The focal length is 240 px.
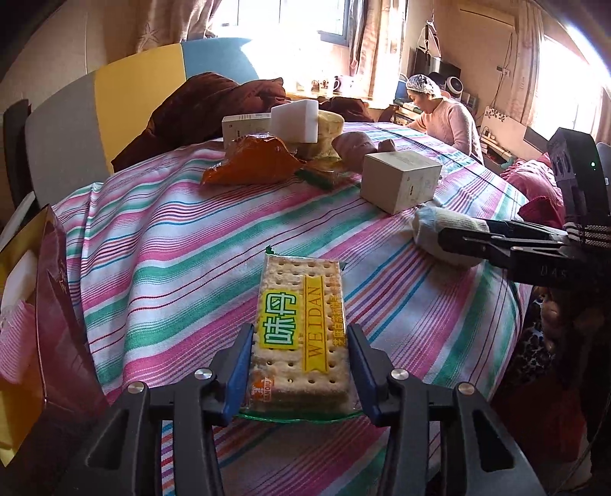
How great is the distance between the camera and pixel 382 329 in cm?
13.4

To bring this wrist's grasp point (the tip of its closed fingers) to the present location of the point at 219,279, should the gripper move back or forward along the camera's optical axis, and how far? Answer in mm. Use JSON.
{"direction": "forward", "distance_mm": 25}

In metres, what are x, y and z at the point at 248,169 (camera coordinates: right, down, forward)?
(-0.059, -0.110, 0.244)

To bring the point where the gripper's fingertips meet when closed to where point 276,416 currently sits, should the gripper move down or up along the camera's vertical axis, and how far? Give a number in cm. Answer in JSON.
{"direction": "down", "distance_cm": 3.3}

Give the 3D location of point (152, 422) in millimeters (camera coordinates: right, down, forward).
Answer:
(-51, 54, 55)

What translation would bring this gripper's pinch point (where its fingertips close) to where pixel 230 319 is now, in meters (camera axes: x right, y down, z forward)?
(-0.042, -0.003, 0.004)

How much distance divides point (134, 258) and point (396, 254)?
21.7cm

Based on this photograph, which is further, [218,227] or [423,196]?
[423,196]

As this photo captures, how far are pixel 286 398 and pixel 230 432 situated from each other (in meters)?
0.036

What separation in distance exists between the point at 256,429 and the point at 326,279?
91 mm

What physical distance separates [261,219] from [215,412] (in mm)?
172

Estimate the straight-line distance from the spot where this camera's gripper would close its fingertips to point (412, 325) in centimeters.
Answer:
7.3

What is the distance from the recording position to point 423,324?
136 mm

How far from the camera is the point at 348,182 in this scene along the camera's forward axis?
0.277 meters

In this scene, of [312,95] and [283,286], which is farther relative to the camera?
[312,95]

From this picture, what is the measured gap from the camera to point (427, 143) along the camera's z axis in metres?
0.505

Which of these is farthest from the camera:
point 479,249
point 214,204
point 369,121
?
point 369,121

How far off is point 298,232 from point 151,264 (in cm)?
12.2

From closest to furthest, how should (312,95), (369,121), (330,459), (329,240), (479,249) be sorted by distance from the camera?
(330,459) → (479,249) → (329,240) → (369,121) → (312,95)

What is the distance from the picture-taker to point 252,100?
0.352 meters

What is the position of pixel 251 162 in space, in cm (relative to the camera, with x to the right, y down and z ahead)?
(-5.4, -11.6, 23.9)

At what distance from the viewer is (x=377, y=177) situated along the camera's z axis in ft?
0.727

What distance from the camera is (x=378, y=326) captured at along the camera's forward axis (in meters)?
0.135

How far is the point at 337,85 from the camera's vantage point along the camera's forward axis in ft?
3.608

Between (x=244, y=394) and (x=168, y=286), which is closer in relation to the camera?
(x=244, y=394)

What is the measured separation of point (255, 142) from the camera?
0.761 feet

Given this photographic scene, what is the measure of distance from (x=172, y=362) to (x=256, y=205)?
0.168 meters
